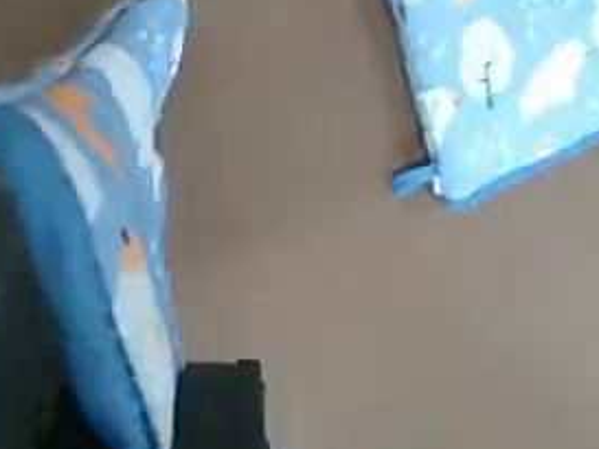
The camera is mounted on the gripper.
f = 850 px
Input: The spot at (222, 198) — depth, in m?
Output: Depth: 0.467 m.
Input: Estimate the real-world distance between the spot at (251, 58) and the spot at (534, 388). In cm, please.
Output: roughly 36.9 cm
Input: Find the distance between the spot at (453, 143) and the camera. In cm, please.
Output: The camera is 49.8 cm from the spot at (453, 143).
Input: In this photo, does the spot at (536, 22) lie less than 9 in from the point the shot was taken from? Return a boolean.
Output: false
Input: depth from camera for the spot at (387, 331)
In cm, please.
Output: The spot at (387, 331) sits about 57.1 cm away.
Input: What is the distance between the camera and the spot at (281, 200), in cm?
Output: 48.5 cm or so.
